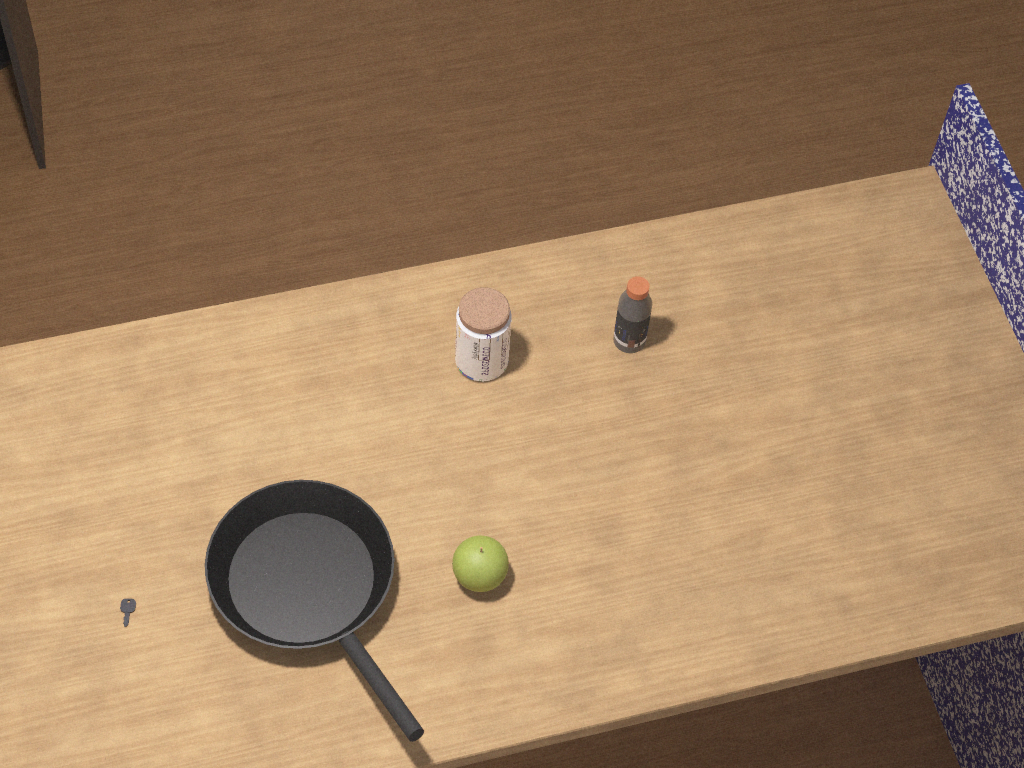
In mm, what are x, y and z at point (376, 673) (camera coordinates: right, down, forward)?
(-166, 354, 2430)

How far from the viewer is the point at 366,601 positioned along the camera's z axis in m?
2.540

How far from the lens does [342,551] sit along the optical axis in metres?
2.577

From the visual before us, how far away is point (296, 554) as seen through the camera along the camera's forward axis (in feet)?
8.439

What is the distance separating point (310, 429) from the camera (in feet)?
8.786

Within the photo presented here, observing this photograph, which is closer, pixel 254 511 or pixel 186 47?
pixel 254 511

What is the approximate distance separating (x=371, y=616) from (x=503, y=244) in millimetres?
1547

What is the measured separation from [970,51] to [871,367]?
1690mm

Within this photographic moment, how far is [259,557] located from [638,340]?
601 millimetres

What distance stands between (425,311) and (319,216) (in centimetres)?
119.7

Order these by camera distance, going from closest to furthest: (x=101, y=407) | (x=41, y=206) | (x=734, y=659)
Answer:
(x=734, y=659), (x=101, y=407), (x=41, y=206)

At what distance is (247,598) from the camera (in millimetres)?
2536

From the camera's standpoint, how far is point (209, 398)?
2698 mm

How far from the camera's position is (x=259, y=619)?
252.1 cm

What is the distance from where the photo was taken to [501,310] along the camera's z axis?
2635mm

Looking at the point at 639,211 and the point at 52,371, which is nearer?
the point at 52,371

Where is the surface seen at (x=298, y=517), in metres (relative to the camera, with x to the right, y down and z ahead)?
(-0.280, 0.175, 2.601)
